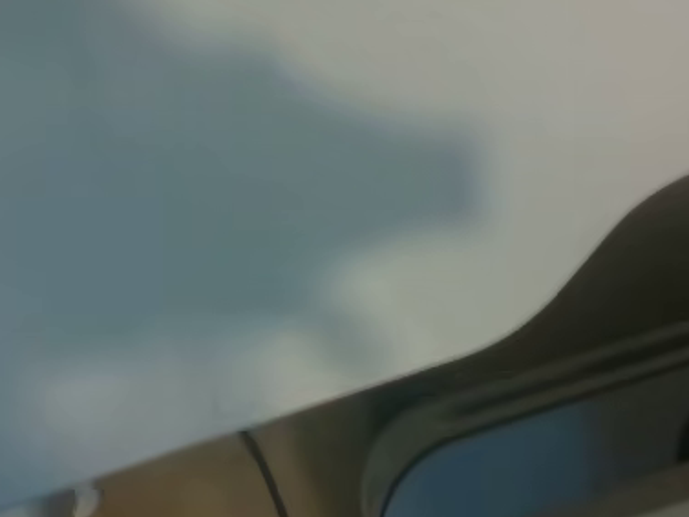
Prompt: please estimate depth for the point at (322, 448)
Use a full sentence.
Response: The point at (322, 448) is at a depth of 109.7 cm.

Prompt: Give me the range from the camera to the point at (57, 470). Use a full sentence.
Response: The point at (57, 470) lies at roughly 28.3 cm from the camera.

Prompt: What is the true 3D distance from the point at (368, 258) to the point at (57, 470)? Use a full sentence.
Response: Going straight from the point at (368, 258) to the point at (57, 470) covers 9.7 cm.

